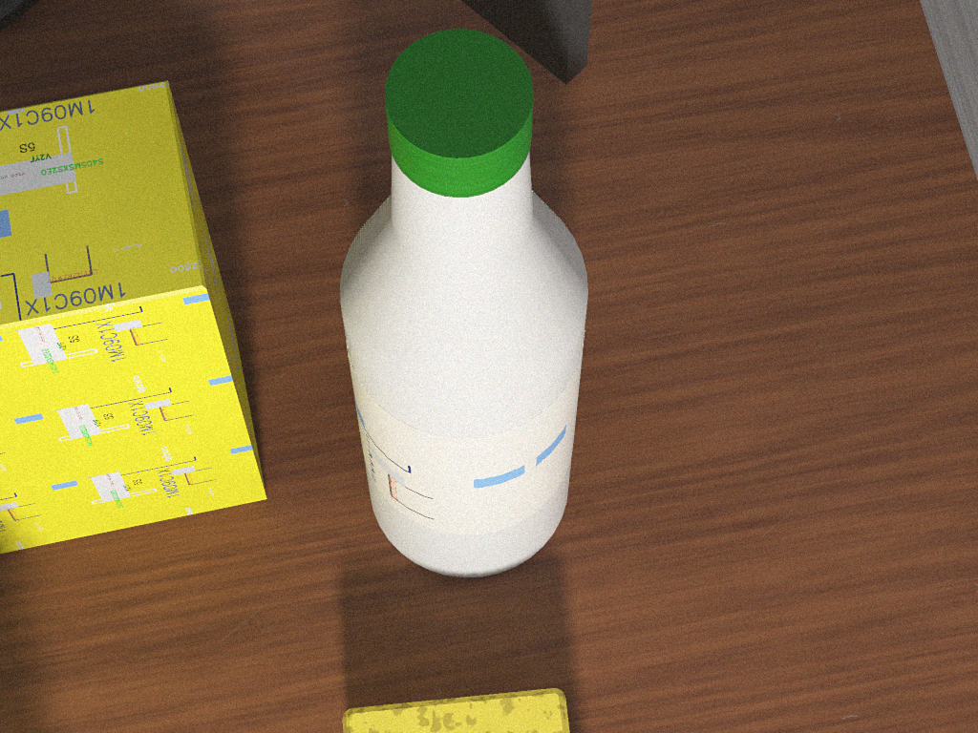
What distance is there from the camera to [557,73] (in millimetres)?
565

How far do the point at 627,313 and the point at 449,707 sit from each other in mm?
144

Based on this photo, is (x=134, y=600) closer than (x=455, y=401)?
No

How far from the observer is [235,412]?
577 mm

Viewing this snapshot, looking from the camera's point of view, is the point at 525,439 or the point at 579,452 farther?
the point at 579,452

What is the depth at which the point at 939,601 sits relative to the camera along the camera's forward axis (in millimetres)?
630

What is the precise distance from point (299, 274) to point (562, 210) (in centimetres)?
8.6

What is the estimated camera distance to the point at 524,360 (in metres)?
0.501

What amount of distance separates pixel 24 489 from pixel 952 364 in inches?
11.08

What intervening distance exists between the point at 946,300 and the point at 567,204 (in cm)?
12.2

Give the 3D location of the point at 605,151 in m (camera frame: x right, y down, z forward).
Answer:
(0.038, -0.069, 0.689)

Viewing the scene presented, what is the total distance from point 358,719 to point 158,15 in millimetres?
254

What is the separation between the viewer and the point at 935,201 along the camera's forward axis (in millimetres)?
682

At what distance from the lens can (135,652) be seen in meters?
0.624

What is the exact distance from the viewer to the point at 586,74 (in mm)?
700

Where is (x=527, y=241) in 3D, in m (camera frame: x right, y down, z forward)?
(0.009, -0.028, 0.480)

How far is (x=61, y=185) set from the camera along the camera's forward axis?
515 millimetres

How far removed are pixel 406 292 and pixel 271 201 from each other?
20.6cm

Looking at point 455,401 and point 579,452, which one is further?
point 579,452

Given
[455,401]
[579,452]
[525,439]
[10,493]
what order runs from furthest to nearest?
[579,452], [10,493], [525,439], [455,401]

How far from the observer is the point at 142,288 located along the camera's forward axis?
504 millimetres

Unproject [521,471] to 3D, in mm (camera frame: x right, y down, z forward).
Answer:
(9, 27, 560)

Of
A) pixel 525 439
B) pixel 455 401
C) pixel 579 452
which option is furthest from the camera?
pixel 579 452
